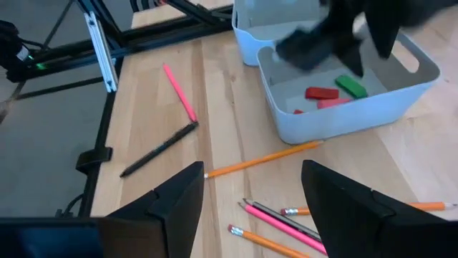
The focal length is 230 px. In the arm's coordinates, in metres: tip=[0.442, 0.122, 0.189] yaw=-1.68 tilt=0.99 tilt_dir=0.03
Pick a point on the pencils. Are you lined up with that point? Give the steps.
Pencils: pixel (275, 223)
Going straight down, the gripper lands at: (275, 242)
Error right in the image ~ 0.003 m
Error up in the image ~ 0.019 m
Image right, in the arm's axes = (cos(yaw), sin(yaw)) = (cos(-1.68), sin(-1.68)) = (-0.109, -0.994)
Image up, in the arm's axes = (-sin(yaw), cos(yaw)) = (0.994, -0.109)
Move = error right * image right + error up * image up = 0.003 * (-0.109, -0.994) + 0.019 * (0.994, -0.109) = (0.019, -0.005) m
Goal = tip + move = (0.442, 0.122) + (0.019, -0.005) = (0.461, 0.117) m
Distance to move = sqrt(0.019**2 + (-0.005)**2) = 0.01965 m
Lined up (within 0.02 m)? 0.01965 < 0.02, so yes
